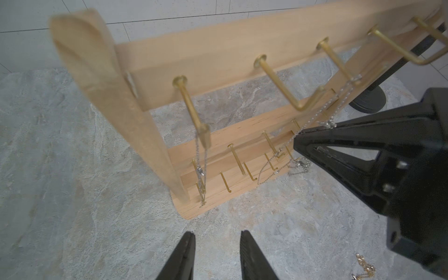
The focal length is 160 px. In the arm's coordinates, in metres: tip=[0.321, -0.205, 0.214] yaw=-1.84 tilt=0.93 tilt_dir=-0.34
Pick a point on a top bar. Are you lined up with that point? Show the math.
Top bar: pixel (242, 49)
Going straight down, the gripper lands at: (206, 231)
Gap right in the image ≈ 0.003 m
Gap up in the image ≈ 0.066 m
Image right, in the arm's axes = (cos(yaw), sin(yaw)) = (cos(-1.84), sin(-1.84)) = (-0.266, -0.964)
Image up, in the arm's axes = (-sin(yaw), cos(yaw)) = (0.964, -0.266)
Move = gap right × image right + gap up × image up = 0.003 × (-0.266, -0.964) + 0.066 × (0.964, -0.266) = (0.063, -0.020) m
New position = tip + move = (0.321, -0.205) + (0.063, -0.020) = (0.384, -0.225) m
Distance to move = √(0.063² + (-0.020)²) = 0.066 m
Lined up (within 0.02 m)? 0.066 ≥ 0.02, so no
